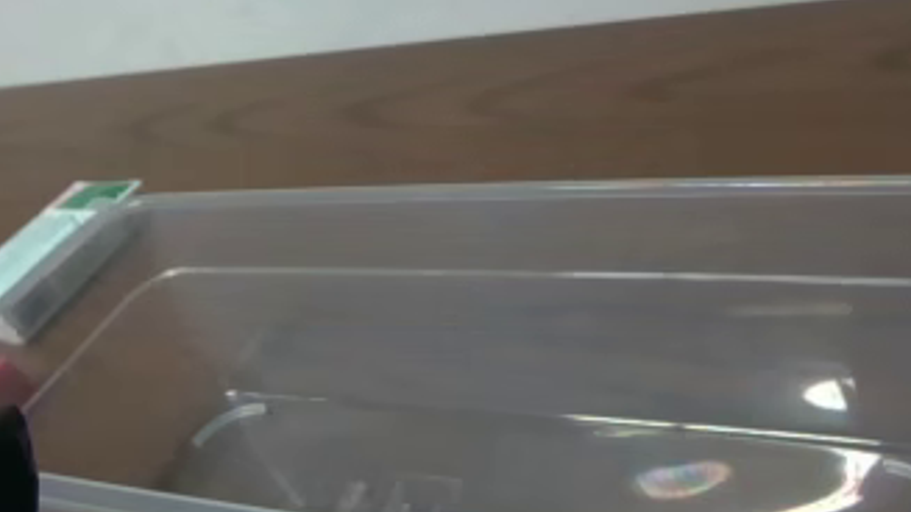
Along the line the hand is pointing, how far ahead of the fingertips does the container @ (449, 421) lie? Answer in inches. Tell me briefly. Along the tool axis, the container @ (449, 421) sits beyond the tool tip by 7.7 in.
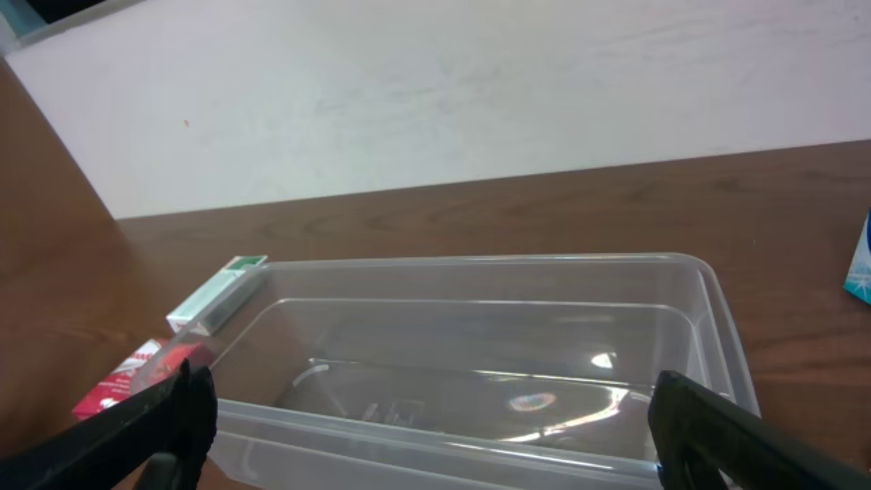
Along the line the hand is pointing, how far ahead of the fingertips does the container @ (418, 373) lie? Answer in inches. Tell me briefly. Along the tool axis, the container @ (418, 373) sits beyond the tool tip by 7.7 in.
